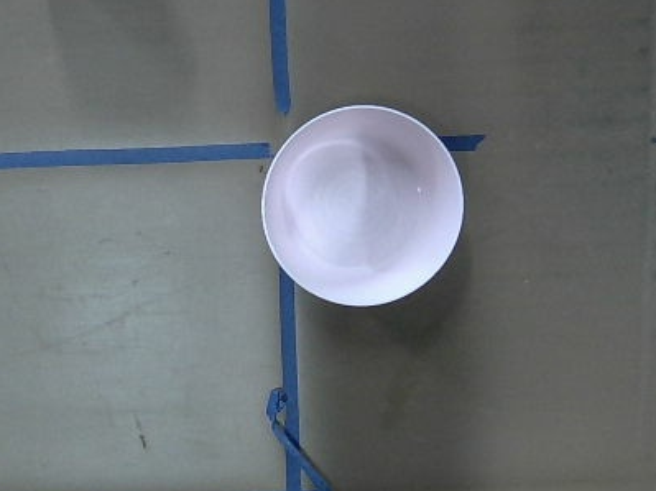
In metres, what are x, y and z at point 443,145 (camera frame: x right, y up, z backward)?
(0.067, 0.059, -0.449)

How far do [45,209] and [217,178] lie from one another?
11.5cm

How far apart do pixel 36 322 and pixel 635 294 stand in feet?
1.31

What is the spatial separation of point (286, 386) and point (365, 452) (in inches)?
2.81

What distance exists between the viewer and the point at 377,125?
1.519ft

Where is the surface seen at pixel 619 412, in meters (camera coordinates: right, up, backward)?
(0.197, -0.114, -0.530)

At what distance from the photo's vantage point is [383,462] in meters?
0.53

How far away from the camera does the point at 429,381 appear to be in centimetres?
51.9

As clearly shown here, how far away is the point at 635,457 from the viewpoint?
53.5 centimetres

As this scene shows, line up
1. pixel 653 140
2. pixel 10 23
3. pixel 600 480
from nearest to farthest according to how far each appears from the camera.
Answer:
pixel 10 23 → pixel 653 140 → pixel 600 480

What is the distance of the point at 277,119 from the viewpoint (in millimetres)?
487

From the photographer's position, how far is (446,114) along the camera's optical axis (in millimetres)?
493

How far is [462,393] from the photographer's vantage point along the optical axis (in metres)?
0.52

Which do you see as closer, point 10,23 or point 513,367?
point 10,23

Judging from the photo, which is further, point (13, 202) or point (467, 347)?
point (467, 347)

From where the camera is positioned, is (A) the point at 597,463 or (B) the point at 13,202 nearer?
(B) the point at 13,202

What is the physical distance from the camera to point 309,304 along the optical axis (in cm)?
50.6

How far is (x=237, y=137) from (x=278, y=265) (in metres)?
0.09

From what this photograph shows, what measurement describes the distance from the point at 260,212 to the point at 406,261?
0.10 metres

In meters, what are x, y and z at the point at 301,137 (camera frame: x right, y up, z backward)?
(-0.016, 0.066, -0.459)

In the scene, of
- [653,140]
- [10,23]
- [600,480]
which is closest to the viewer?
[10,23]

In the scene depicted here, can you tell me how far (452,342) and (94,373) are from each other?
24.2cm

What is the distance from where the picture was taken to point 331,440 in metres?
0.52
